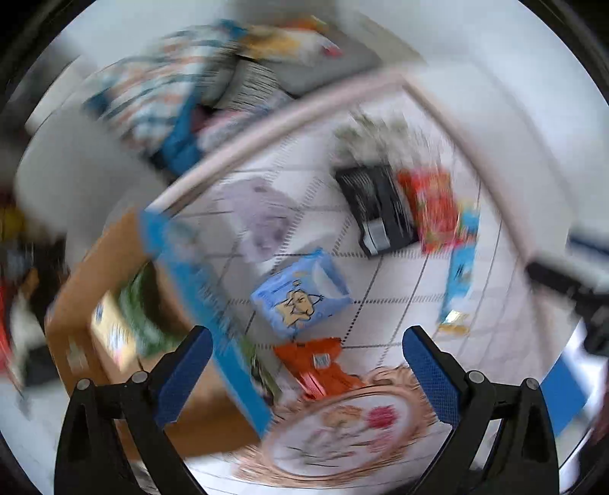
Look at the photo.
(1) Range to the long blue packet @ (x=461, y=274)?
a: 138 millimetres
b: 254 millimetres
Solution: b
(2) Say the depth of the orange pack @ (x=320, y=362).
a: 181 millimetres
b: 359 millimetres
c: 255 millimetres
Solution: c
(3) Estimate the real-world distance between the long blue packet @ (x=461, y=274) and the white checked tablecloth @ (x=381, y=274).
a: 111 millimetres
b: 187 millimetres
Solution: a
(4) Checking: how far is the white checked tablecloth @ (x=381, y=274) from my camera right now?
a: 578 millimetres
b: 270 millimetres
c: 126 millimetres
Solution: b
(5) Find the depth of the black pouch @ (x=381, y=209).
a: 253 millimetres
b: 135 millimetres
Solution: a
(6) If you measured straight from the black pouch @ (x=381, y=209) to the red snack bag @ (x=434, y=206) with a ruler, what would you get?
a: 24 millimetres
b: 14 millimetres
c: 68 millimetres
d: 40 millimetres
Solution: c
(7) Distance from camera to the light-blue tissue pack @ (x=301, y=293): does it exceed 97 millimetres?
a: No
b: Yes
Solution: b
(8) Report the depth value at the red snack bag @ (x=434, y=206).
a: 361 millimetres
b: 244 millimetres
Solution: b
